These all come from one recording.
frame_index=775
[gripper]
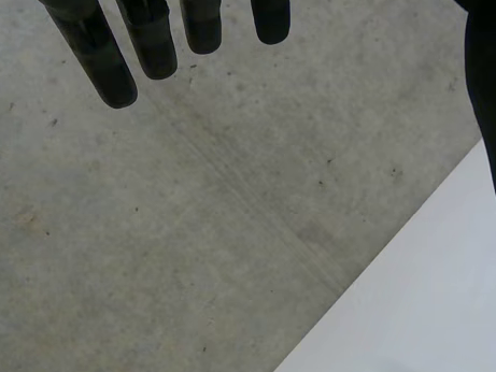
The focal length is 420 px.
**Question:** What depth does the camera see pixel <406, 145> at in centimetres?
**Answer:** about 71.8 cm

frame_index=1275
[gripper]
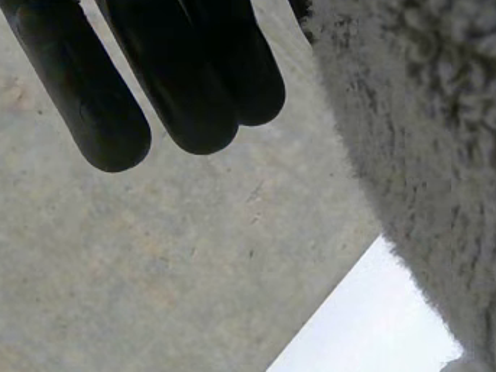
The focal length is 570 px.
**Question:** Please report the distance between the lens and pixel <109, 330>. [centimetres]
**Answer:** about 63.1 cm

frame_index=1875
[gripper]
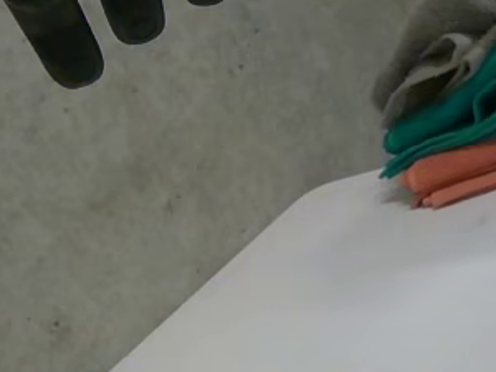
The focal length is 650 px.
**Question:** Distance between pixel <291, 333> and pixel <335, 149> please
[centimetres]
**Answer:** about 55.1 cm

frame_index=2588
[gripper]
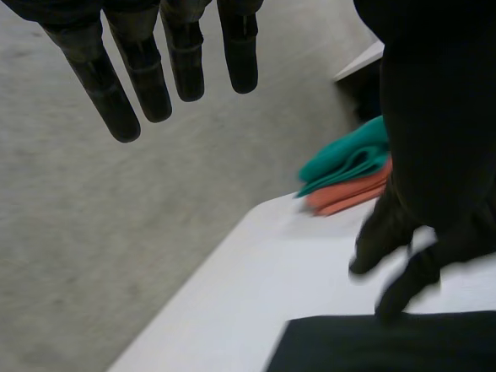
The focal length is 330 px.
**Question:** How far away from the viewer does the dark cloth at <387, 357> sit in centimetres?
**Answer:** about 30.4 cm

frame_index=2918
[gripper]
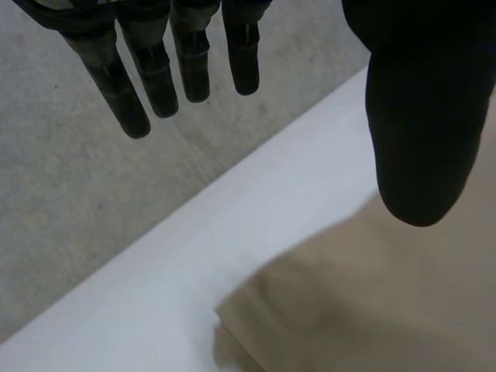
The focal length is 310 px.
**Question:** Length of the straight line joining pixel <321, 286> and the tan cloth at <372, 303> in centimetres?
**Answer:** about 4.7 cm

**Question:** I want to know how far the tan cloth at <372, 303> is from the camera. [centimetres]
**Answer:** about 23.9 cm

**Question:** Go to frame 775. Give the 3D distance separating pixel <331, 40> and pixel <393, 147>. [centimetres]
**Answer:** about 21.3 cm

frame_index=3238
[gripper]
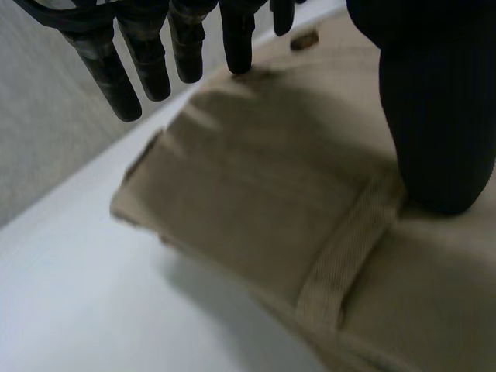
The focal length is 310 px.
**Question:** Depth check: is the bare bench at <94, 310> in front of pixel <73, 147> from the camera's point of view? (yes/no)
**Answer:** yes

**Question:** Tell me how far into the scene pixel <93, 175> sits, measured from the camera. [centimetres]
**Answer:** about 50.7 cm

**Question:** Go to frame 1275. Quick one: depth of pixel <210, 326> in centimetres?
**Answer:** about 64.5 cm

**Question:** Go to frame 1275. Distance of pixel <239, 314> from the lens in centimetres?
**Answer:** about 64.9 cm

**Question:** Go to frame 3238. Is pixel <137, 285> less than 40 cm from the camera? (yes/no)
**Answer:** yes

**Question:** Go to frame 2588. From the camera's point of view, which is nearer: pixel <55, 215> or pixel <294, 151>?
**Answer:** pixel <55, 215>

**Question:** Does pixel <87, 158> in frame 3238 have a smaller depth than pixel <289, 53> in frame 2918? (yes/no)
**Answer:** yes

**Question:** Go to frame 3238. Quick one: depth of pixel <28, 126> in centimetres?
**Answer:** about 52.8 cm

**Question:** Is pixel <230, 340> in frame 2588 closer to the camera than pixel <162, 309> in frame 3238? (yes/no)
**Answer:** no

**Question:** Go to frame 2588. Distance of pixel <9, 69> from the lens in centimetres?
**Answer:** about 60.1 cm

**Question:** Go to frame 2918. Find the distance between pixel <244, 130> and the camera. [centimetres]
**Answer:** about 72.3 cm

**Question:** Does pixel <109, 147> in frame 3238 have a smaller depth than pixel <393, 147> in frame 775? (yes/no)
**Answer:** yes

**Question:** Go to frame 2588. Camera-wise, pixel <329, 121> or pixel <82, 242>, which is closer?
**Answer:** pixel <82, 242>

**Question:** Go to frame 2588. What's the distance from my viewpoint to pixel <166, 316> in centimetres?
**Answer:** about 64.2 cm

